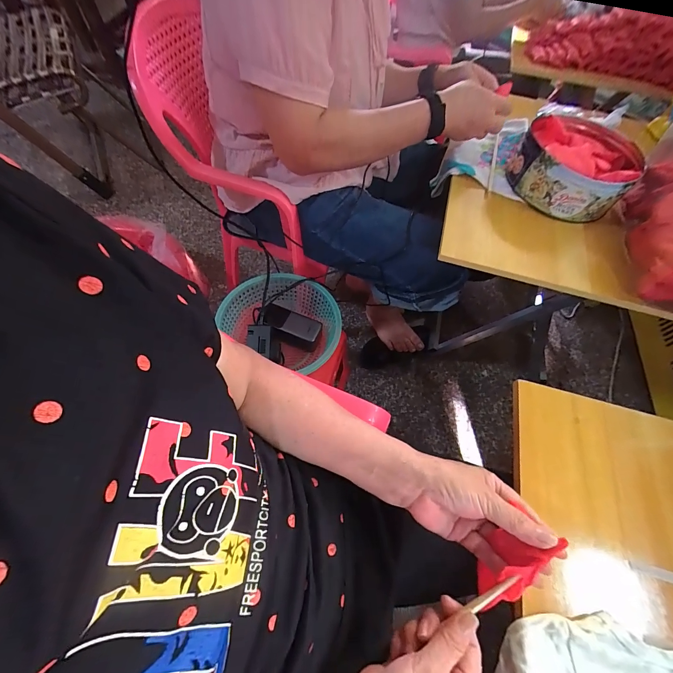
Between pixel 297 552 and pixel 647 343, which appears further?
pixel 647 343

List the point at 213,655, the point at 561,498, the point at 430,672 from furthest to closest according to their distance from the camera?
the point at 561,498, the point at 430,672, the point at 213,655

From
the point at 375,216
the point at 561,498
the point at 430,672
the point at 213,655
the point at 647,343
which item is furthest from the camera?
the point at 647,343

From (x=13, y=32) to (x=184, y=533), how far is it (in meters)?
1.921

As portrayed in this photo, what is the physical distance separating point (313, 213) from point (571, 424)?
541 millimetres

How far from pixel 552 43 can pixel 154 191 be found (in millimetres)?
1553

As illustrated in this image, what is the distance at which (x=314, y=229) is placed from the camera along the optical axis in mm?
628

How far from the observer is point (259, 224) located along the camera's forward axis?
0.710 meters

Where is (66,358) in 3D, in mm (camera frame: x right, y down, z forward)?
(-131, 11, 153)

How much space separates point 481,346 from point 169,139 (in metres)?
0.985

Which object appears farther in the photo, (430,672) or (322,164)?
(322,164)

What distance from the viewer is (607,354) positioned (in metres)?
1.086

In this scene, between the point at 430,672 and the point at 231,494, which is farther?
the point at 430,672

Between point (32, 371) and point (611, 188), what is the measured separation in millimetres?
701

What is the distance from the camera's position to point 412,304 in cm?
70.4

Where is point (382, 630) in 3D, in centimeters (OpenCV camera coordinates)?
(4.9, 31.4, 33.8)

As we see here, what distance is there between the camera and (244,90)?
1.764 feet

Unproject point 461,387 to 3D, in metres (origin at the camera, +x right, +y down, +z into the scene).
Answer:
(0.383, 0.155, 0.968)

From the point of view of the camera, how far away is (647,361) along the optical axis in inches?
38.87

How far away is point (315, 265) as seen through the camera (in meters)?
0.794

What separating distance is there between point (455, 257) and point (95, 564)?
494 millimetres

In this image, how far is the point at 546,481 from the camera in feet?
1.200

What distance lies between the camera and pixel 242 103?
0.578 metres
